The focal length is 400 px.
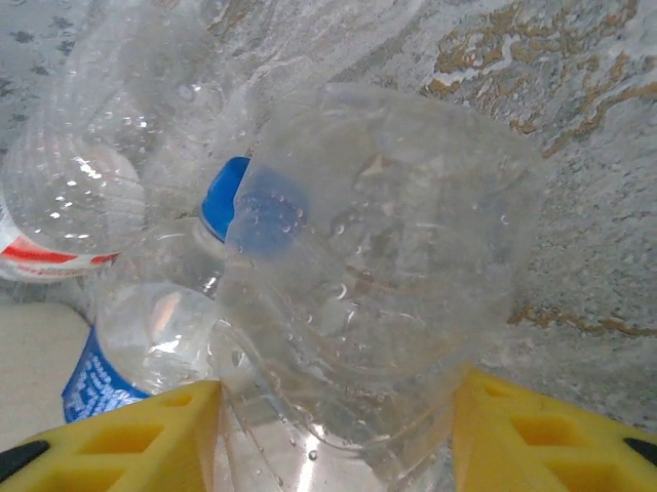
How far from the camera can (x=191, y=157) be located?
19.9cm

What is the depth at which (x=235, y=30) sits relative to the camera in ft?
0.587

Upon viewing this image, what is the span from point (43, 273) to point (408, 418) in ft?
0.687

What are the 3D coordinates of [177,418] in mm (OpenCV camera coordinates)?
(-27, 31, 71)

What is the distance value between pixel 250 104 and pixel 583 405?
15.9 centimetres

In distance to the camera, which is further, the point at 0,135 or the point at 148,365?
the point at 0,135

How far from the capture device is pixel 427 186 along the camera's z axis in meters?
0.118

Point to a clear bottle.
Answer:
(380, 256)

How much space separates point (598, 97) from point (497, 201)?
0.034m

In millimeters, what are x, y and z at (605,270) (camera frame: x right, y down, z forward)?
(67, 6, 96)

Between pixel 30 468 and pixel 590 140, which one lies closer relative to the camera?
pixel 30 468

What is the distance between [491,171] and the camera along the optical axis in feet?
0.368

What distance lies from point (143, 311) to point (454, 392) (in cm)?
9.6

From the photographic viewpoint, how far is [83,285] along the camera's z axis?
0.905 ft

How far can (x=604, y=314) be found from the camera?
3.80 inches

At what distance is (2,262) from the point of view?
0.205 m

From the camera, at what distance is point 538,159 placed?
105mm

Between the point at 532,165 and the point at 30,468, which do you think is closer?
the point at 30,468
